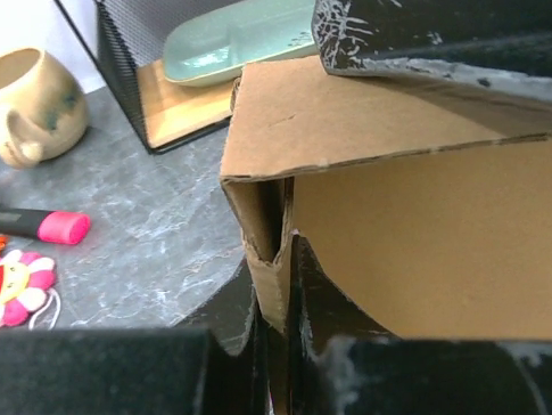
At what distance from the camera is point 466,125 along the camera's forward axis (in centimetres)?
7.2

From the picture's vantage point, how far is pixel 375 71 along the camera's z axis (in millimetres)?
83

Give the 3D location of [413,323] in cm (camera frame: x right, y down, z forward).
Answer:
(6.0, 5.0, 19.5)

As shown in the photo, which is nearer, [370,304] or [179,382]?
[179,382]

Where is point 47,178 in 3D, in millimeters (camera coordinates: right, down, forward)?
(-222, -28, 437)

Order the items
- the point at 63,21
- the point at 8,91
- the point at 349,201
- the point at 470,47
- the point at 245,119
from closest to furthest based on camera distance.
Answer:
the point at 470,47 < the point at 245,119 < the point at 349,201 < the point at 8,91 < the point at 63,21

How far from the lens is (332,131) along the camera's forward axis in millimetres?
83

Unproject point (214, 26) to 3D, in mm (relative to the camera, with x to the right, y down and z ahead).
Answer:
(-67, -197, 481)

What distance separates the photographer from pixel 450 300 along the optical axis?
0.188m

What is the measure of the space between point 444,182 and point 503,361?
0.453 feet

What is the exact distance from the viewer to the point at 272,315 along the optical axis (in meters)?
0.092

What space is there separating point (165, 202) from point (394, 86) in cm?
30.2

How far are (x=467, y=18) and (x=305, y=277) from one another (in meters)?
0.071

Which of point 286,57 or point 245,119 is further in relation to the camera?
point 286,57

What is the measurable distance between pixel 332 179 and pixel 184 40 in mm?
375

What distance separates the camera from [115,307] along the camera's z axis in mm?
311

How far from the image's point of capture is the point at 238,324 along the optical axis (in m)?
0.084

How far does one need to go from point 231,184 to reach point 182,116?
359 millimetres

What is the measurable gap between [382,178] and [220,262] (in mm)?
178

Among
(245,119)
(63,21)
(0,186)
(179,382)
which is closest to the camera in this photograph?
(179,382)

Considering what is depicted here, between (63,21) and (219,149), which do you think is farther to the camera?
(63,21)

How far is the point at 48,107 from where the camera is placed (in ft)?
1.334

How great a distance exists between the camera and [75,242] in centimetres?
35.9
